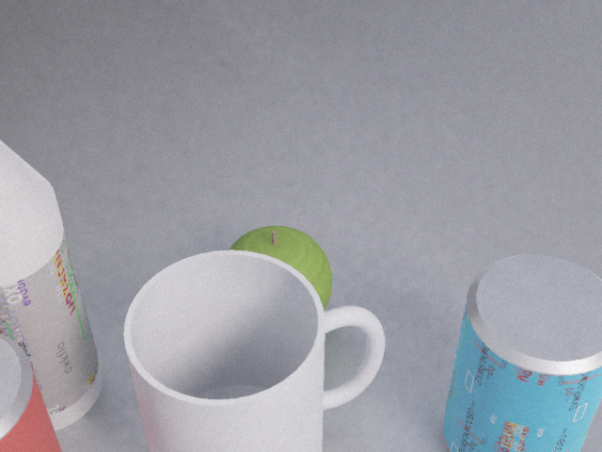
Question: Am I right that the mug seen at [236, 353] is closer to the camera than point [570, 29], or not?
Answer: Yep

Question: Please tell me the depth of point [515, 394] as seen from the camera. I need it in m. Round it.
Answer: About 0.40 meters

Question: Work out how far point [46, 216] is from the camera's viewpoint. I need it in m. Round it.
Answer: About 0.41 meters

